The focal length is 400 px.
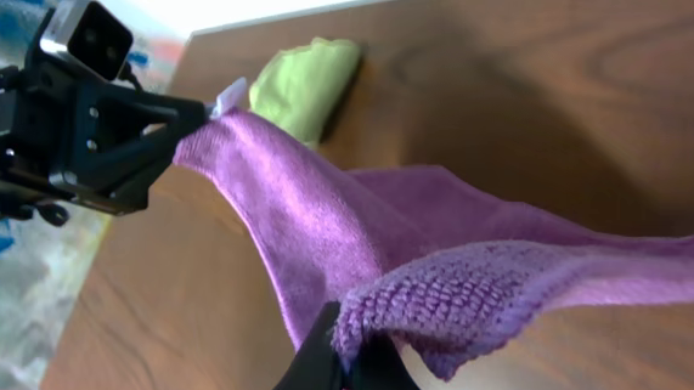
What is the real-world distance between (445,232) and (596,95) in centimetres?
16.9

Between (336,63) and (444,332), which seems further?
(336,63)

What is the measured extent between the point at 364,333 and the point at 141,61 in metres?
1.144

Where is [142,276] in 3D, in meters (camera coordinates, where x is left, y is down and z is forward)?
(0.344, 0.137, 0.663)

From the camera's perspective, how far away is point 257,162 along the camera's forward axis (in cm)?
21.4

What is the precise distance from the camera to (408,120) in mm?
417

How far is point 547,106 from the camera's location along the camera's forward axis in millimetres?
332

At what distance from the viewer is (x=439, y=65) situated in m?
0.416

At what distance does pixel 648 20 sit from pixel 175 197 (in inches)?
26.10

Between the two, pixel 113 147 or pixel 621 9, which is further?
pixel 621 9

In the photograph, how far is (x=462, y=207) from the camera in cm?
29.9

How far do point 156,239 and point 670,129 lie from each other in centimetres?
69.2

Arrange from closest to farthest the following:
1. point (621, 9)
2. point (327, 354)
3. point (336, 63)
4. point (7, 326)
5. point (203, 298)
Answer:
point (327, 354) → point (621, 9) → point (336, 63) → point (203, 298) → point (7, 326)

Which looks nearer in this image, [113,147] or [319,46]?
[113,147]

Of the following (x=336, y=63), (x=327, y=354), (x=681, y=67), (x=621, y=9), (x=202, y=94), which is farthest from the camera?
(x=202, y=94)

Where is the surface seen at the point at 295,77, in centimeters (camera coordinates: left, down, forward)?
(6.5, -15.1, 50.1)

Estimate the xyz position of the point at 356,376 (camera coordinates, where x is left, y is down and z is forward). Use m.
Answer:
(-0.001, 0.028, 0.061)

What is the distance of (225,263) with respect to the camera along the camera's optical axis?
0.534m

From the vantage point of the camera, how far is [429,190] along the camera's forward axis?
1.015 ft

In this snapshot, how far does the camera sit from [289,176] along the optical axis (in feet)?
0.666

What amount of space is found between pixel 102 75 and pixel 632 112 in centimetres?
38.1

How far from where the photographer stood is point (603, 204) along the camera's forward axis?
28.6 cm

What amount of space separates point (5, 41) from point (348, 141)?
87.5 cm
